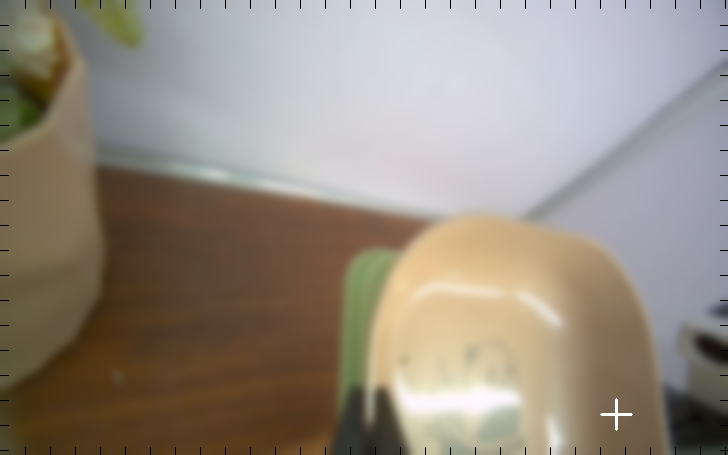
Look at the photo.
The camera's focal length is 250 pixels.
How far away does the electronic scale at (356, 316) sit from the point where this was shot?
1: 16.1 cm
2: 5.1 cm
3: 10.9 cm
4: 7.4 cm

3

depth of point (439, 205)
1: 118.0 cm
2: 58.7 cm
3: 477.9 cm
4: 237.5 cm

2

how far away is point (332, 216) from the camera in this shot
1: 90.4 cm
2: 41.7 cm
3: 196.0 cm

2

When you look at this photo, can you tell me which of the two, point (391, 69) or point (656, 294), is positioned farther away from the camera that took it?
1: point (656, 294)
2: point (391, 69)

1

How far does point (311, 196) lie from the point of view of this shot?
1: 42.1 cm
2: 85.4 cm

1

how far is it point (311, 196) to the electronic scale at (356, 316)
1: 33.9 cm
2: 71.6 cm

1

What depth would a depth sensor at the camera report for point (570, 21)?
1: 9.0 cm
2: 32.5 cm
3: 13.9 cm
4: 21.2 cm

2

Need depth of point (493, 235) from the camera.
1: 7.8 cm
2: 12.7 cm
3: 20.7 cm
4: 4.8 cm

2

